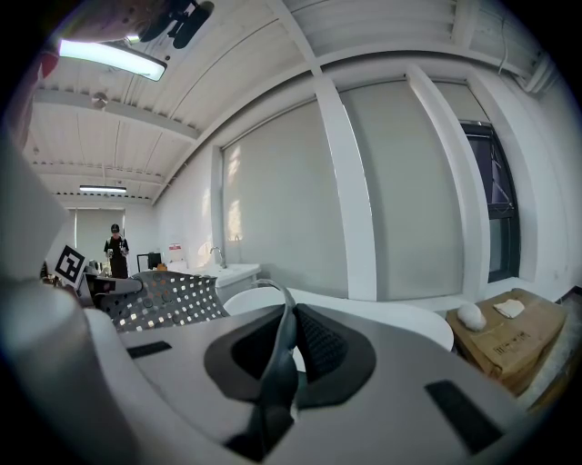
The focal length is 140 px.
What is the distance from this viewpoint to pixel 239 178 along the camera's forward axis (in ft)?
5.367

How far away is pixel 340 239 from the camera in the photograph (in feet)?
3.660

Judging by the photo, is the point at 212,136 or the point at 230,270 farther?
the point at 212,136

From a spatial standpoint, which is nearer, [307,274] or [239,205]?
[307,274]

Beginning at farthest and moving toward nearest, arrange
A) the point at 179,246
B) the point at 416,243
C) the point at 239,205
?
the point at 179,246
the point at 239,205
the point at 416,243

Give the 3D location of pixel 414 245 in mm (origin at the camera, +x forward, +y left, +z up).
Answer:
(849, -933, -69)

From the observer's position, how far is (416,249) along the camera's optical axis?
0.842 metres

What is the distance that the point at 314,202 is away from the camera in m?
1.210

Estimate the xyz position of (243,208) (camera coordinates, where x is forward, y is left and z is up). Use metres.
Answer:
(1.610, 0.592, 0.345)

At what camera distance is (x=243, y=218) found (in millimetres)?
1611

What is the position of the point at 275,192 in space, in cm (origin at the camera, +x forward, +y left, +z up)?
(139.3, 17.5, 46.6)

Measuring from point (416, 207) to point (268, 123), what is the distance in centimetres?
181.0

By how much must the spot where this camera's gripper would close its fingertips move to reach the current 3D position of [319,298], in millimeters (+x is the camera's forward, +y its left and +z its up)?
(904, -223, -428)

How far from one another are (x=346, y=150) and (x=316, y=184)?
38.3 cm

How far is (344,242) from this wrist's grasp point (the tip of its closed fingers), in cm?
109.0

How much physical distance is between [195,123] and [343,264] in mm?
2734

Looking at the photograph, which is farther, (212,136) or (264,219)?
(212,136)

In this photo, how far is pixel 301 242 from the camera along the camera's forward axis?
1278mm

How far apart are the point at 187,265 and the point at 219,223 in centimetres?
119.9

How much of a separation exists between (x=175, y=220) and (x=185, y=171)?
1023 mm

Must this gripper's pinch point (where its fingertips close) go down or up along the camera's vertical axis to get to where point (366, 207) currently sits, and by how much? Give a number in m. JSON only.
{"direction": "up", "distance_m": 0.259}

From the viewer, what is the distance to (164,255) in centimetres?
299.8

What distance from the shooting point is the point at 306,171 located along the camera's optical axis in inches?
48.23

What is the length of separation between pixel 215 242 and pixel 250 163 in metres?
1.118

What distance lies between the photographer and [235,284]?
1.058 meters

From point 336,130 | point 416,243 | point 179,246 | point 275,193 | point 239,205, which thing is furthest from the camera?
point 179,246

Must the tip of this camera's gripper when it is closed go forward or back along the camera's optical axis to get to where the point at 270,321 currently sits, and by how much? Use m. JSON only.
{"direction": "back", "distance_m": 0.028}
